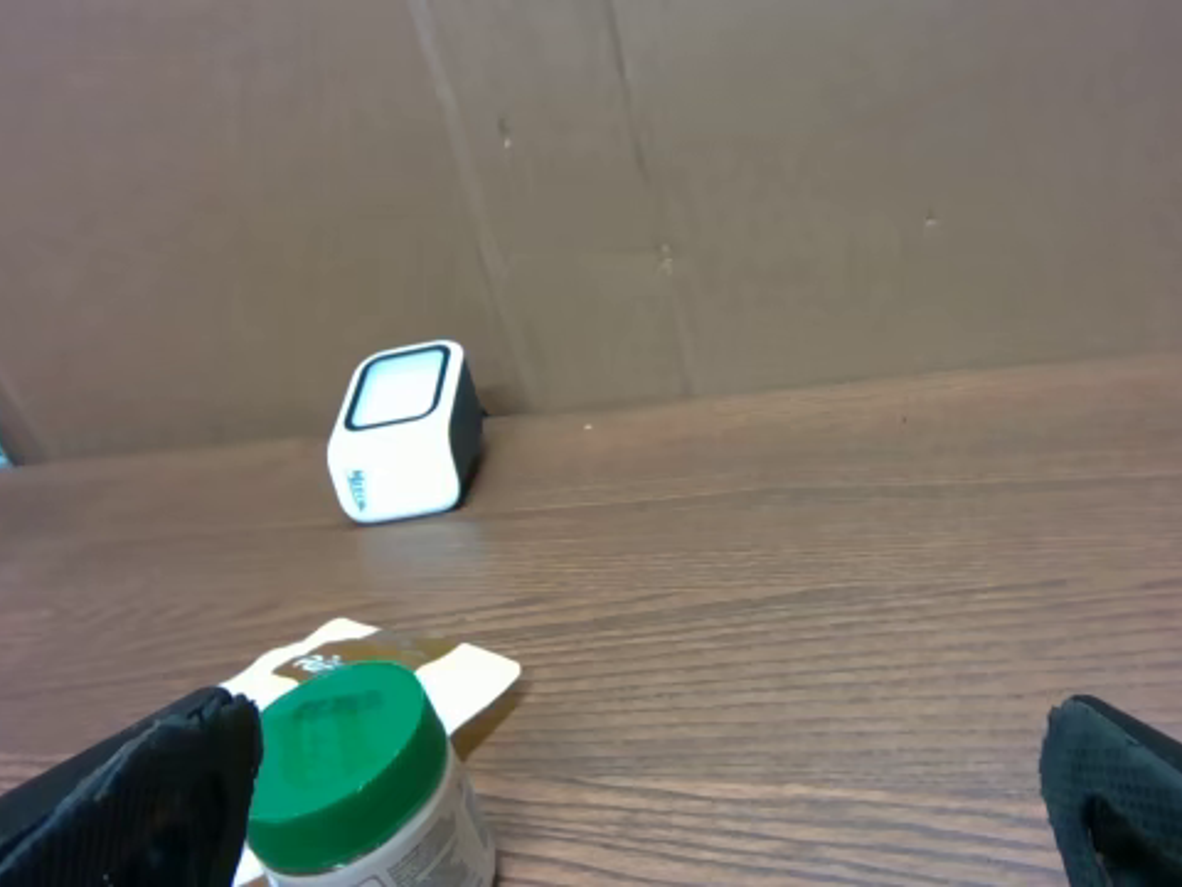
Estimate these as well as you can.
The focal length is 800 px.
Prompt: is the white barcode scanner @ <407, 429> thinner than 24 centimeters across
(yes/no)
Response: Yes

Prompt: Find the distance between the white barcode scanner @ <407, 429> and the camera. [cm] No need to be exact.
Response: 55 centimeters

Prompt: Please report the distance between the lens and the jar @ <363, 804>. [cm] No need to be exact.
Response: 23 centimeters

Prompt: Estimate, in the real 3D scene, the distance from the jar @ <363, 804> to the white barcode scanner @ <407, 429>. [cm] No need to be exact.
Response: 35 centimeters

